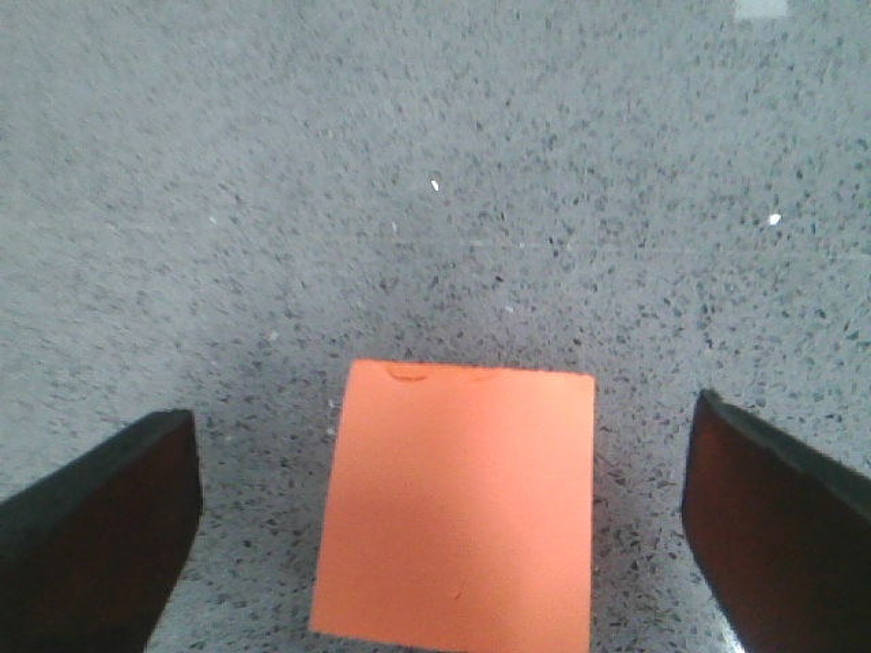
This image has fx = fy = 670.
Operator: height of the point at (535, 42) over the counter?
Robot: About 0.0 inches
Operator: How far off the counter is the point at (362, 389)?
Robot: About 2.3 inches
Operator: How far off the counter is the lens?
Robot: About 8.4 inches
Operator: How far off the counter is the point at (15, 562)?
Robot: About 6.2 inches
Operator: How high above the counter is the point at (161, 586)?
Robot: About 5.1 inches
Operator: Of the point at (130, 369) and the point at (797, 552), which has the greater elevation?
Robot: The point at (797, 552)
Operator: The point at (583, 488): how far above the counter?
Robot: About 2.4 inches
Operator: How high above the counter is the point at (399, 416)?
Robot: About 2.4 inches
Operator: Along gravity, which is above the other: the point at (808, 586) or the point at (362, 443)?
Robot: The point at (808, 586)
